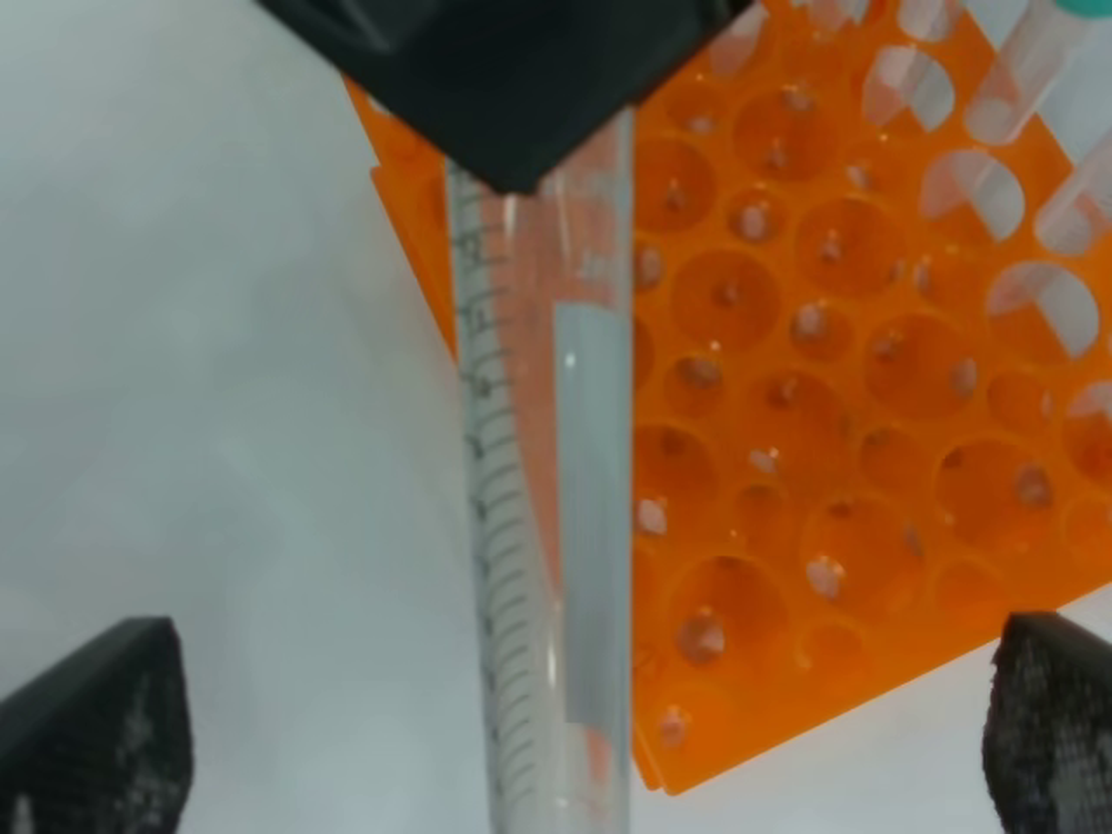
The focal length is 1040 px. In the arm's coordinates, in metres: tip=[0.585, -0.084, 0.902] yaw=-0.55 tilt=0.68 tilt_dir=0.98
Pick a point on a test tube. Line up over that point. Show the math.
Test tube: at (1052, 30)
Spot straight below the gripper: (546, 717)
Error right in the picture ≈ 0.119 m
Error up in the picture ≈ 0.155 m
Picture right, in the arm's axes = (cos(yaw), sin(yaw)) = (cos(-0.55), sin(-0.55)) = (0.853, -0.523)
Picture up, in the arm's axes = (-sin(yaw), cos(yaw)) = (0.523, 0.853)
Move = error right × picture right + error up × picture up = 0.119 × (0.853, -0.523) + 0.155 × (0.523, 0.853) = (0.183, 0.070) m
Target = tip + move = (0.585, -0.084) + (0.183, 0.070) = (0.768, -0.014) m
Distance to move = √(0.183² + 0.070²) = 0.196 m
Lined up before moving (within 0.02 m)? 0.196 ≥ 0.02, so no
